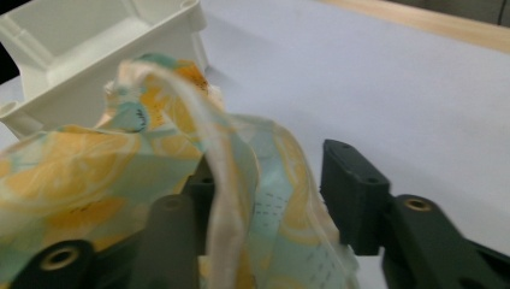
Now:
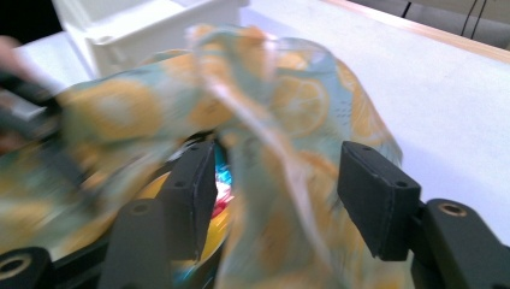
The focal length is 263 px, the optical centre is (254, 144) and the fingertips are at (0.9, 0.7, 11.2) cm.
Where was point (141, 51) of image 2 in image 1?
[64, 112]
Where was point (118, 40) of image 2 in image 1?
[22, 107]
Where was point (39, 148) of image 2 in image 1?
out of view
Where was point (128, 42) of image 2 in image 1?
[40, 107]
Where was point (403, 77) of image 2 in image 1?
[423, 109]
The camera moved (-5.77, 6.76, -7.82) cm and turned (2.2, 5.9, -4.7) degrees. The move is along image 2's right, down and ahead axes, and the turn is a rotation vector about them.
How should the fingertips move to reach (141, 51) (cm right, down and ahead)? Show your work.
In image 1: (64, 112)
Lens distortion: small
With the camera's turn undone = (64, 112) rotated by (-2.2, -5.9, 4.7) degrees = (24, 102)
Parallax in x = 24 - 141 = -117 px
Pixels from centre = 24 - 254 = -230 px
Depth = (focal length * move right - pixels from centre * move ahead) / parallax = (263 * (-5.77) - (-230) * (-7.82)) / (-117) = (-1517.51 - 1798.6) / (-117) = -3316.11 / (-117) = 28.3 cm
Right of the camera: about -12.4 cm
Down from the camera: about -10.1 cm
From the fingertips = (right, down, depth) - fingertips = (-12.4, -10.1, 28.3) - (0.9, 0.7, 11.2) = (-13.3, -10.8, 17.1) cm
Between the fingers? no
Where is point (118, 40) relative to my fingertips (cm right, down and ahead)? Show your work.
In image 1: (22, 107)
Lens distortion: small
With the camera's turn undone = (22, 107) rotated by (-2.2, -5.9, 4.7) degrees = (-25, 92)
Parallax in x = -25 - 118 = -143 px
Pixels from centre = -25 - 254 = -279 px
Depth = (focal length * move right - pixels from centre * move ahead) / parallax = (263 * (-5.77) - (-279) * (-7.82)) / (-143) = (-1517.51 - 2181.78) / (-143) = -3699.29 / (-143) = 25.9 cm
Right of the camera: about -13.6 cm
Down from the camera: about -10.3 cm
From the fingertips = (right, down, depth) - fingertips = (-13.6, -10.3, 25.9) - (0.9, 0.7, 11.2) = (-14.5, -11.0, 14.7) cm
Between the fingers? no
